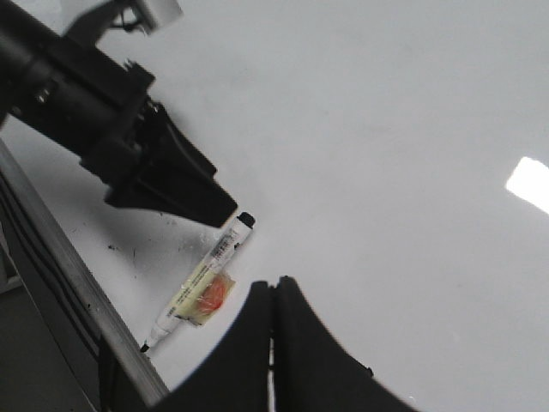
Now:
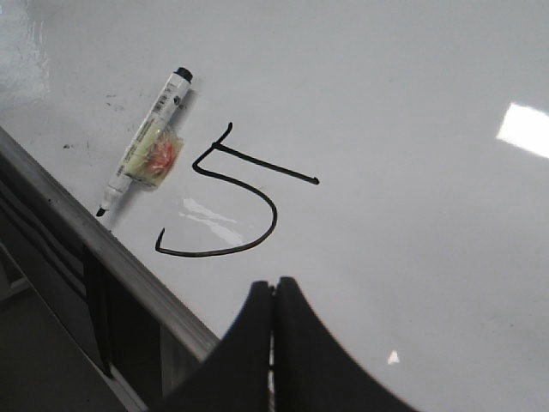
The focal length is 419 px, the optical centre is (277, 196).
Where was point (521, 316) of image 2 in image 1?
out of view
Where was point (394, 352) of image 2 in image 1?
out of view
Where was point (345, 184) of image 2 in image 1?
[400, 385]
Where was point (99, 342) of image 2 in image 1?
[100, 393]
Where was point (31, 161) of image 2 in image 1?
[73, 254]
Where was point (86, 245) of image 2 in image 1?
[122, 368]
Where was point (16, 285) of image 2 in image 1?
[13, 280]
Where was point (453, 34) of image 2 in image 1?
[530, 257]
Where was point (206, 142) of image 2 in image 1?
hidden
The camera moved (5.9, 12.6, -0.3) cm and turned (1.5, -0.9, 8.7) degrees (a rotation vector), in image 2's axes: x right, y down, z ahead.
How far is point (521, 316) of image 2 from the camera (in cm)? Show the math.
In image 1: out of view, so can't triangulate
Depth ≈ 22.4 cm
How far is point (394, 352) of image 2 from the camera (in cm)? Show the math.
In image 1: out of view, so can't triangulate
Depth ≈ 24.4 cm
